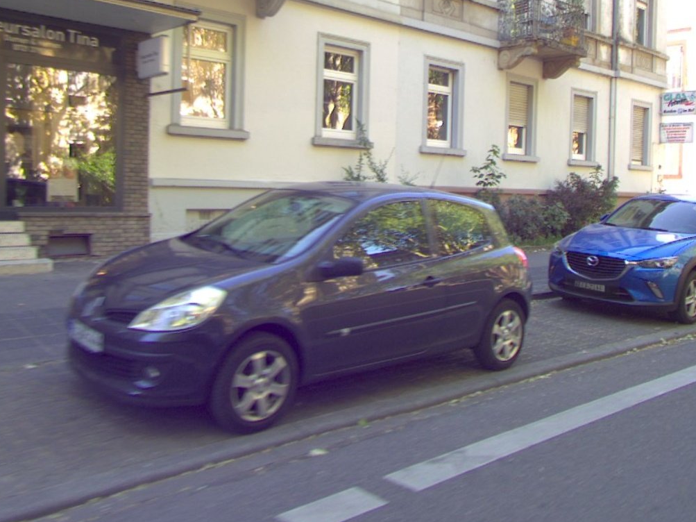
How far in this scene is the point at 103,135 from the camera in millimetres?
10440

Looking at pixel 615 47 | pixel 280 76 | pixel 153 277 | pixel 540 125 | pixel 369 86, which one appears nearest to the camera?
pixel 153 277

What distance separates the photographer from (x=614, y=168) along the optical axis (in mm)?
19616

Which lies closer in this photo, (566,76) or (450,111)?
(450,111)

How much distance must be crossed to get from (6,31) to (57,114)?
13.0 feet

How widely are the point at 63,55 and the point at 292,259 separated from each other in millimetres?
6654

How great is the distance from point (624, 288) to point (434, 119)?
9.02 m

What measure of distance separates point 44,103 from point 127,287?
10970mm

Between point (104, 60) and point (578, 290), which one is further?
point (104, 60)

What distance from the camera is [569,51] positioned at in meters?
16.5

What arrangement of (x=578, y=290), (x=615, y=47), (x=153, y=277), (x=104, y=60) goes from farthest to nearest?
(x=615, y=47) > (x=104, y=60) > (x=578, y=290) > (x=153, y=277)

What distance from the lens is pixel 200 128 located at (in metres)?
10.8

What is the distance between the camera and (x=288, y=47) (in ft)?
38.9

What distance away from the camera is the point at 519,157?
16696mm

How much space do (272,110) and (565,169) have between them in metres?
9.45

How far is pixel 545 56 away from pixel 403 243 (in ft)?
43.8

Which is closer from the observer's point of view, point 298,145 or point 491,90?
point 298,145

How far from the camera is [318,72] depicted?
1236 centimetres

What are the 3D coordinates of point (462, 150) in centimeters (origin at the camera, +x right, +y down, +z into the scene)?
(252, -236, 1510)

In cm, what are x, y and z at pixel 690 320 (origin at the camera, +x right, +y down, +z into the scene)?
(411, 67, 853)

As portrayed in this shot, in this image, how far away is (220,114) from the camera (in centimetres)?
1123

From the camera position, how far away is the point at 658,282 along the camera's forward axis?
824 cm

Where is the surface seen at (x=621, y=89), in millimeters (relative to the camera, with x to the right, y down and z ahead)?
(7716, -4673, 19398)
